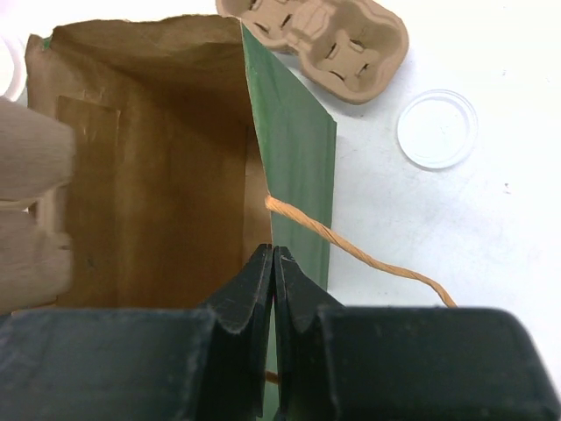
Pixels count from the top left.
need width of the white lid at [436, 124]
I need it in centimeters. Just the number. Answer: 9.9
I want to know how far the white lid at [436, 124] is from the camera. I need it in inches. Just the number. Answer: 16.4
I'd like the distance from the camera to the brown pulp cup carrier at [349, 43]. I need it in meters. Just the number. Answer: 0.407
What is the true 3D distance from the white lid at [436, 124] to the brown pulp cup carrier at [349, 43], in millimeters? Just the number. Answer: 144
